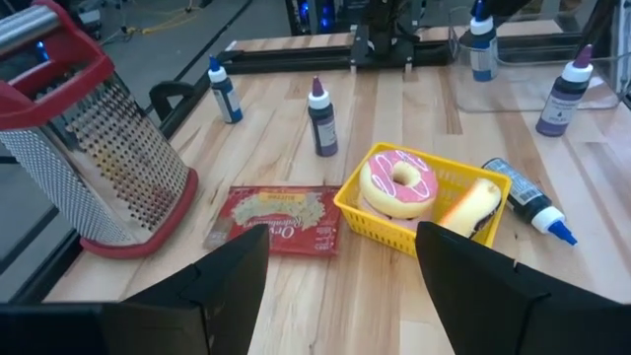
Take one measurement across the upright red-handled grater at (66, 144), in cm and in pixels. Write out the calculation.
Actual size ≈ 12.4 cm
Edge pixels: (29, 174), (130, 93)
Size in pixels = √((130 - 29)² + (174 - 93)²) = 129 px
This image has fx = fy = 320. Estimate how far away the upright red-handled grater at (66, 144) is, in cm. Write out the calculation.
Distance = focal length × actual size / size in pixels = 320 × 12.4 / 129 = 30.8 cm
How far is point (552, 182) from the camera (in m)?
0.389
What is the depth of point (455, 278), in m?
0.082
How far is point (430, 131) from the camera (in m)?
0.489
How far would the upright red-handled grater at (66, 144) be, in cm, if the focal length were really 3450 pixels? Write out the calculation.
Distance = focal length × actual size / size in pixels = 3450 × 12.4 / 129 = 331.6 cm
